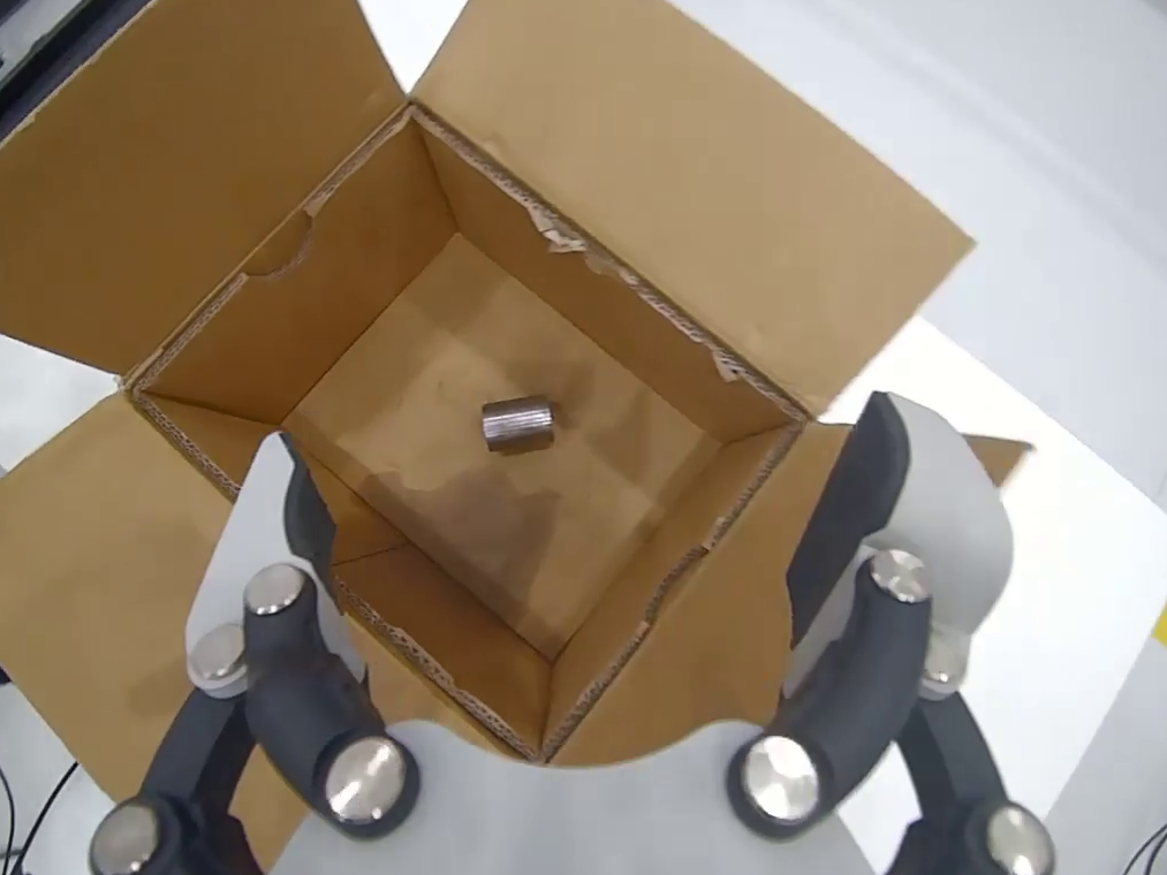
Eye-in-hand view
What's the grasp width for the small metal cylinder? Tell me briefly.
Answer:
5.6 cm wide.
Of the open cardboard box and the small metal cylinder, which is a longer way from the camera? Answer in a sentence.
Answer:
It's the small metal cylinder.
